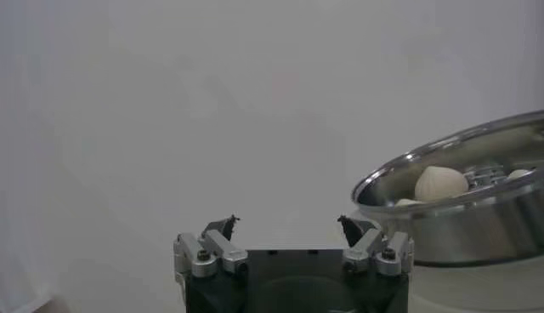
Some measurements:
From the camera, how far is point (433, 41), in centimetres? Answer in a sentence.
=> The camera sees point (433, 41) at a depth of 65.4 cm.
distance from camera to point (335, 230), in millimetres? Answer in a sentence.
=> Looking through the camera, point (335, 230) is about 667 mm away.
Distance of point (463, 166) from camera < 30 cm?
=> no
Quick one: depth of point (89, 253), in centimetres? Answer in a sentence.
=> From where the picture was taken, point (89, 253) is about 65.9 cm away.
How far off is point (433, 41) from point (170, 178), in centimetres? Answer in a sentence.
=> As the crow flies, point (170, 178) to point (433, 41) is 69.5 cm.
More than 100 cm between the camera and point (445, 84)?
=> no
